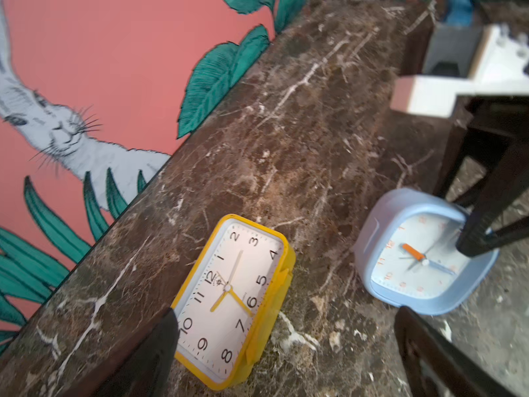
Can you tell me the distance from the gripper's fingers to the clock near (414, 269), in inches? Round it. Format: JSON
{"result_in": 6}
